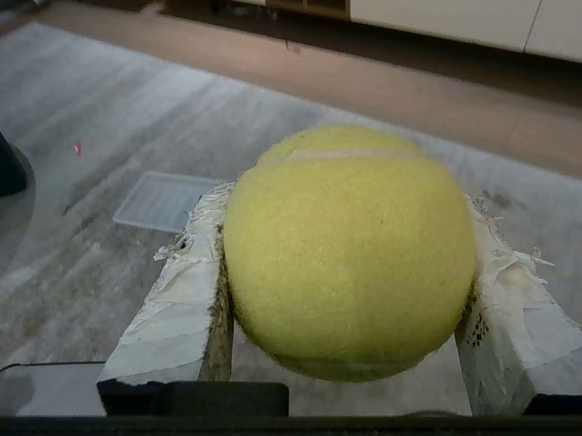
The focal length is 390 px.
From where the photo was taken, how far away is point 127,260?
0.939 m

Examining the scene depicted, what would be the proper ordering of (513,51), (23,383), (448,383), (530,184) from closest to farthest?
(23,383) → (448,383) → (530,184) → (513,51)

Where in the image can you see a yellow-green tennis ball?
(348, 247)

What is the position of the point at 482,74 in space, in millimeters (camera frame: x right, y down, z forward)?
(638, -477, 1265)

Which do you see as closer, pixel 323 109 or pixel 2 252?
pixel 2 252

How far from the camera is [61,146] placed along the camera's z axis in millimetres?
1264

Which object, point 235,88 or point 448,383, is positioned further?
point 235,88

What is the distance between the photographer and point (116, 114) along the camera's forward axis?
1348 mm

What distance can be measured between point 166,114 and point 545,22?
1.175 metres

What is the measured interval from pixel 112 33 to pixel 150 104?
69.6 centimetres

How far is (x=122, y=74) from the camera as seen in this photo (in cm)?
152.9

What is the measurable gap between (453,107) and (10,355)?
4.246 feet

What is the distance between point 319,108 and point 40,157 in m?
0.890

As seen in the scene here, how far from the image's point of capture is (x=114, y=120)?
1328 mm

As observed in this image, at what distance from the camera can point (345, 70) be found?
4.506 feet

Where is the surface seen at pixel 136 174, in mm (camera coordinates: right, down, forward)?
(-445, -124, 1132)

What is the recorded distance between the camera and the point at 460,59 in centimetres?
133.8

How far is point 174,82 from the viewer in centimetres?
144.6
